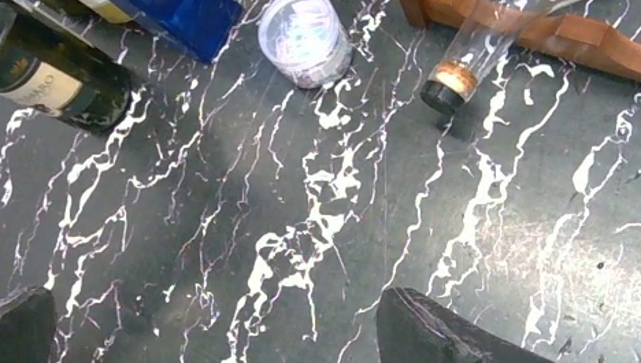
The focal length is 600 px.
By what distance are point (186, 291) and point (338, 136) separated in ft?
0.58

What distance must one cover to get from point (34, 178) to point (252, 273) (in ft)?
0.86

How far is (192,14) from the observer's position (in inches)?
19.18

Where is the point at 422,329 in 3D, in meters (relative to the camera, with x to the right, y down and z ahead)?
(0.020, 0.029, 0.117)

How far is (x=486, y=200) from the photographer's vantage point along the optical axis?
425 millimetres

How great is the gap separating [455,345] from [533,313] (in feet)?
1.06

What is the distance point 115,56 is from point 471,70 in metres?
0.34

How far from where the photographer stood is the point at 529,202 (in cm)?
41.7

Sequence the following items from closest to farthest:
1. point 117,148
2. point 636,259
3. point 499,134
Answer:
point 636,259, point 499,134, point 117,148

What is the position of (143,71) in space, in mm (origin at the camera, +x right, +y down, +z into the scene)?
(-166, -102, 548)

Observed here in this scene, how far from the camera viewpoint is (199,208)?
496 mm

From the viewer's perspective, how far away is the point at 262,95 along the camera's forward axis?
0.50m

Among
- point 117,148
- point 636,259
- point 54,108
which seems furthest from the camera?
point 117,148

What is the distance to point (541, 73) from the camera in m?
0.43

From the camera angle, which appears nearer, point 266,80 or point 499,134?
point 499,134

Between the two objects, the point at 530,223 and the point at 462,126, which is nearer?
the point at 530,223

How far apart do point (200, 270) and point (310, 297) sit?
99 mm

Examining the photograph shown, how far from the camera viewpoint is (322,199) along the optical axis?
18.25 inches

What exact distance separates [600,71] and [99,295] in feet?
1.41

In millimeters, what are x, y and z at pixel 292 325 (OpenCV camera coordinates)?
(-22, 110, 448)

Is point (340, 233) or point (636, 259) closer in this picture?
point (636, 259)

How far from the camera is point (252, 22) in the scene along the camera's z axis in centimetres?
52.0

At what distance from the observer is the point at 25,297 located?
0.410 ft
